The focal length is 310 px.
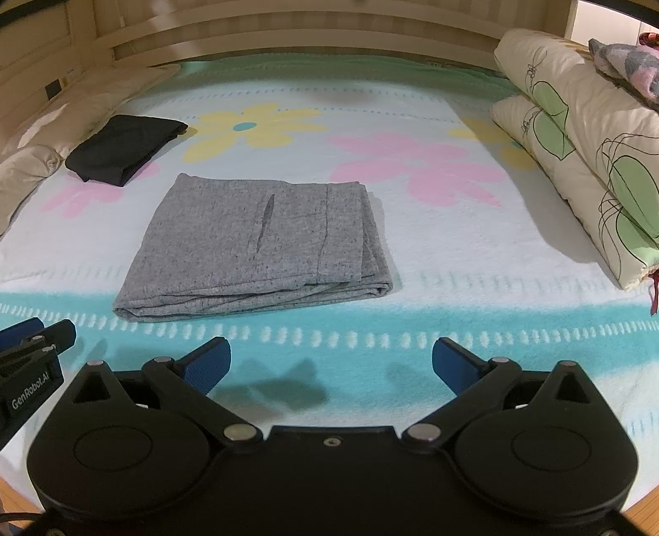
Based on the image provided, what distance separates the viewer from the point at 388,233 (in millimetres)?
390

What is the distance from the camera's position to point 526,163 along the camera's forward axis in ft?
1.749

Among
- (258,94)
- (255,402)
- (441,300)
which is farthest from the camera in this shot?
(258,94)

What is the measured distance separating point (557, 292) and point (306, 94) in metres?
0.709

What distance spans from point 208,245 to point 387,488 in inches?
12.14

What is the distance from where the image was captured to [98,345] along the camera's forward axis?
0.921ft

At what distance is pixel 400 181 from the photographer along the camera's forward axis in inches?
18.34

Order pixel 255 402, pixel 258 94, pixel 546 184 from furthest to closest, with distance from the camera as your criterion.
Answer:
pixel 258 94, pixel 546 184, pixel 255 402

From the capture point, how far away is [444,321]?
0.303 metres

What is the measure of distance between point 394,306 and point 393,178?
23.7cm

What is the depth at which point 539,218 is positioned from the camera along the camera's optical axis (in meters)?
0.419

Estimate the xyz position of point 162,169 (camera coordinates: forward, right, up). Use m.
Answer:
(0.516, -0.309, 0.185)

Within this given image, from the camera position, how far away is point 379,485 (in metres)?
0.045

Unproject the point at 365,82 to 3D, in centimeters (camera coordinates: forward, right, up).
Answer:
(80.7, 10.1, 53.6)

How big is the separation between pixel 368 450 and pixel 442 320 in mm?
271

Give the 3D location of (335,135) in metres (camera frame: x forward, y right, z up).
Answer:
(0.568, 0.011, 0.252)

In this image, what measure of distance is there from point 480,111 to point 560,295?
606 millimetres

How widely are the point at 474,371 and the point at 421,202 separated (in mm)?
369

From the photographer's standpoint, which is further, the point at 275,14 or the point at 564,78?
the point at 275,14

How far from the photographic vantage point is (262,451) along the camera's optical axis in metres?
0.054

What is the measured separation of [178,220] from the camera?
1.157 ft

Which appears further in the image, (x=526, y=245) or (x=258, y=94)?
(x=258, y=94)

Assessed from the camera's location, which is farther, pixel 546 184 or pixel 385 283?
pixel 546 184
